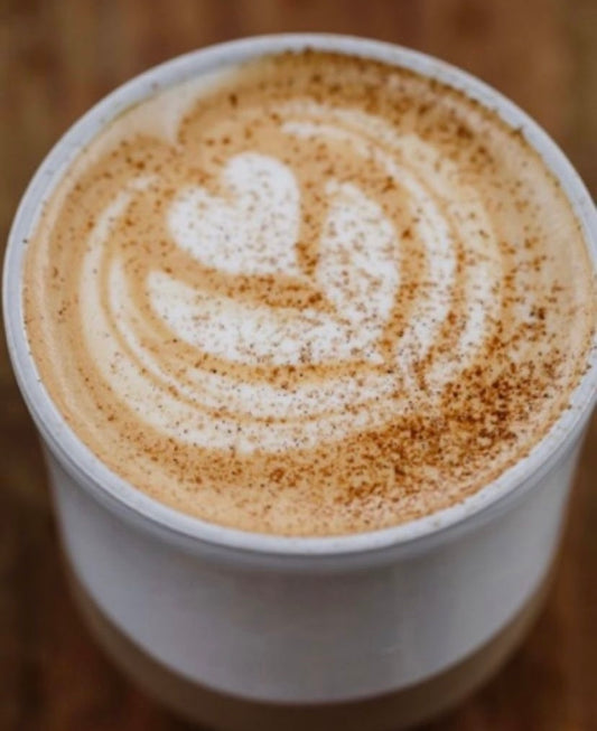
### How far does the coffee drink lie from the point of view of this shot? Reply in plain English.
The camera is 329 millimeters from the coffee drink.

### Tell me the width of the coffee drink in the real world. Reply in plain English.
Close to 82 millimeters.

